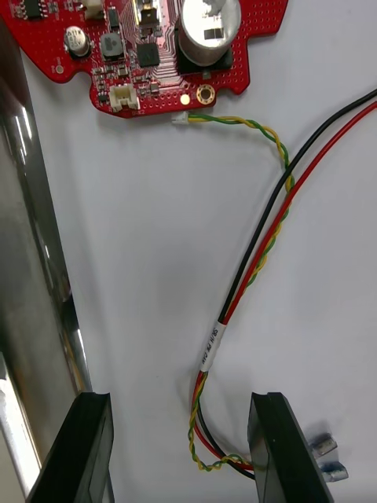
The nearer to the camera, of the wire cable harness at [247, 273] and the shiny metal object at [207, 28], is the shiny metal object.
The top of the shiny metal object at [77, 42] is two centimetres above the work surface.
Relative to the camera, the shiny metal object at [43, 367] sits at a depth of eleven centimetres.
